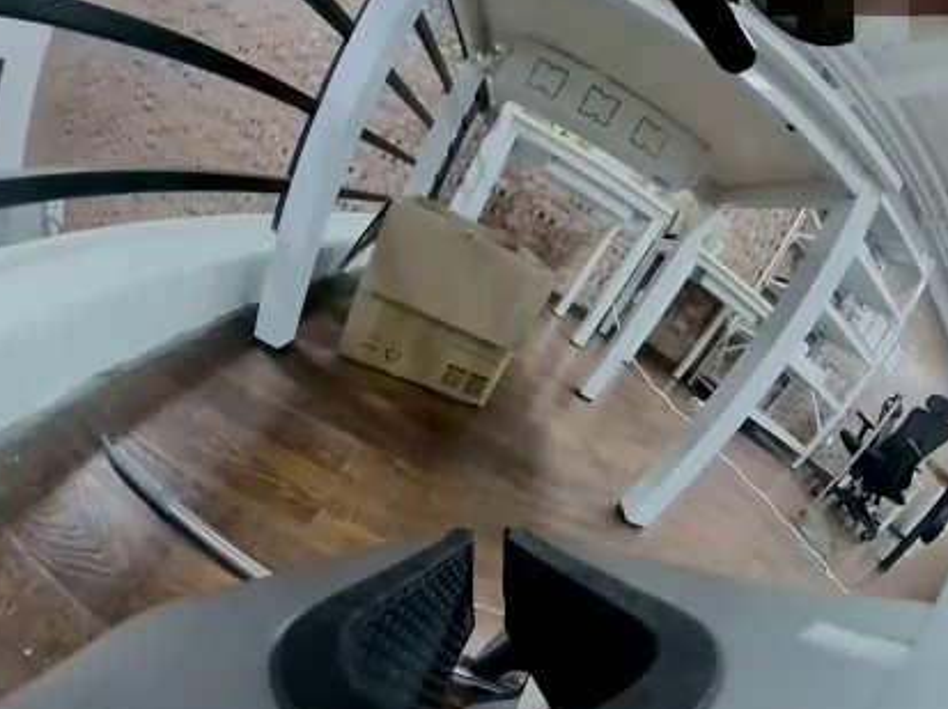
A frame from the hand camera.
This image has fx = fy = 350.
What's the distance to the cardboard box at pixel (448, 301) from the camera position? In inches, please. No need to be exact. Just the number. 22
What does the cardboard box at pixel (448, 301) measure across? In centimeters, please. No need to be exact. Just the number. 28
